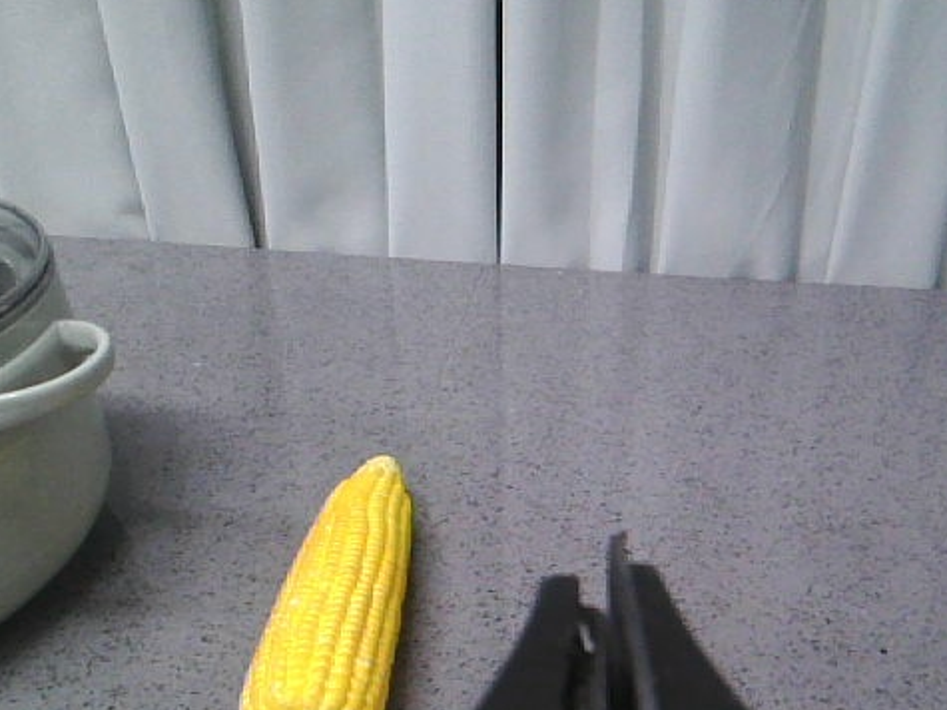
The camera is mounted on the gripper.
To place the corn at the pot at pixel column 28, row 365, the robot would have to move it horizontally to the left in the image.
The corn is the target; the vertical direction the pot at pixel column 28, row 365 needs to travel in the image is down.
